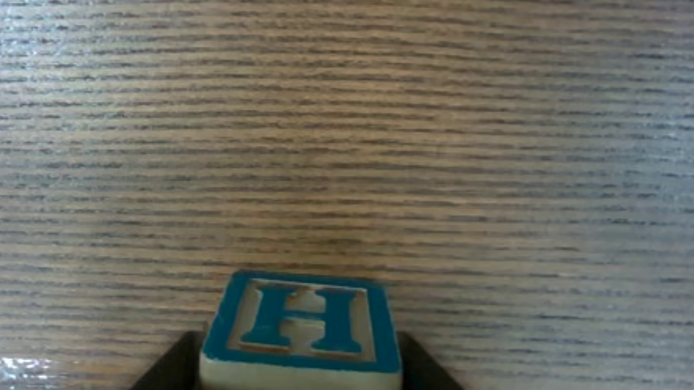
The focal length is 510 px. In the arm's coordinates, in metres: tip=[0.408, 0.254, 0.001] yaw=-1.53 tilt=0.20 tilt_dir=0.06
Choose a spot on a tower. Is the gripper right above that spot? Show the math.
Tower: pixel (300, 345)
Going straight down, the gripper lands at: (296, 356)
Error right in the picture ≈ 0.000 m
Error up in the picture ≈ 0.012 m
Picture right, in the arm's axes = (cos(yaw), sin(yaw)) = (cos(-1.53), sin(-1.53)) = (0.041, -0.999)
Picture up, in the arm's axes = (-sin(yaw), cos(yaw)) = (0.999, 0.041)
Move = error right × picture right + error up × picture up = 0.000 × (0.041, -0.999) + 0.012 × (0.999, 0.041) = (0.012, 0.000) m
New position = tip + move = (0.408, 0.254) + (0.012, 0.000) = (0.420, 0.254) m
Length of the move = √(0.012² + 0.000²) = 0.012 m
Lined up (within 0.02 m)? 0.012 < 0.02, so yes
